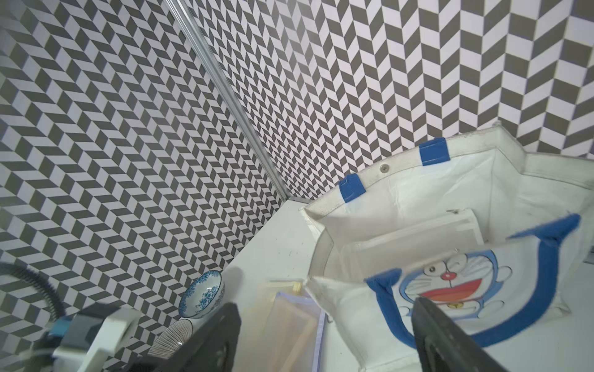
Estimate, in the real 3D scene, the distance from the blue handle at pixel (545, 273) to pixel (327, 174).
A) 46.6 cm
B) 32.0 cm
A
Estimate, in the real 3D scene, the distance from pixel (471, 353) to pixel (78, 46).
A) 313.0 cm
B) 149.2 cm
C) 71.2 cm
C
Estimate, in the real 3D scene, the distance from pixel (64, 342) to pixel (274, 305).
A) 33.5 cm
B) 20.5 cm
A
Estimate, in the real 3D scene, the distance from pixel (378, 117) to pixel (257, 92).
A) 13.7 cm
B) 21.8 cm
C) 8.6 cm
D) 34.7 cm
D
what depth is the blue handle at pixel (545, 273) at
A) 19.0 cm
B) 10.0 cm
A
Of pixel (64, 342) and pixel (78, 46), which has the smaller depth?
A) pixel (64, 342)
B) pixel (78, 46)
A
